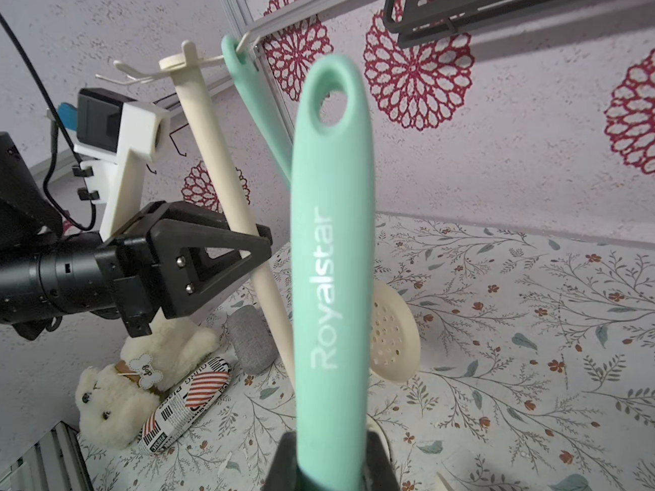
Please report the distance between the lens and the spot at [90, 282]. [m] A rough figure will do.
0.23 m
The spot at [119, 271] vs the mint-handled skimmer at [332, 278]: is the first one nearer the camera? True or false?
false
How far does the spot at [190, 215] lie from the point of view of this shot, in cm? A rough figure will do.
27 cm
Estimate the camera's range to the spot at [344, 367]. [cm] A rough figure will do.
7 cm
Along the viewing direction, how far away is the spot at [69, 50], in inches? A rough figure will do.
23 in
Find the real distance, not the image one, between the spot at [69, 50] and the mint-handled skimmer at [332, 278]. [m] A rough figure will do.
0.75 m
